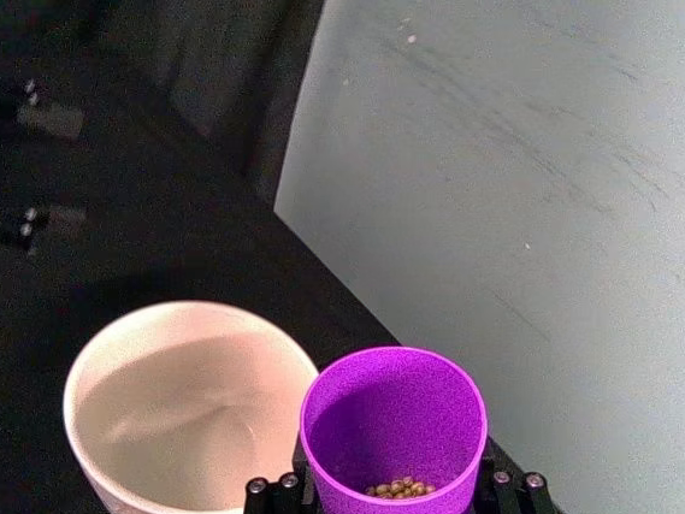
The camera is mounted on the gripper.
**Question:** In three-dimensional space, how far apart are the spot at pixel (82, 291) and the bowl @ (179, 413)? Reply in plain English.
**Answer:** It's about 13.6 cm.

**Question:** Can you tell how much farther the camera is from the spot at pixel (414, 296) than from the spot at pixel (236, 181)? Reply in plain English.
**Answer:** I'd say 23.4 cm.

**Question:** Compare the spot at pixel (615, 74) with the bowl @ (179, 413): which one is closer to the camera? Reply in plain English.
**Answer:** the bowl @ (179, 413)

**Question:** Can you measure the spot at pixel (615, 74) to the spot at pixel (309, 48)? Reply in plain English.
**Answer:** Roughly 43.2 cm.

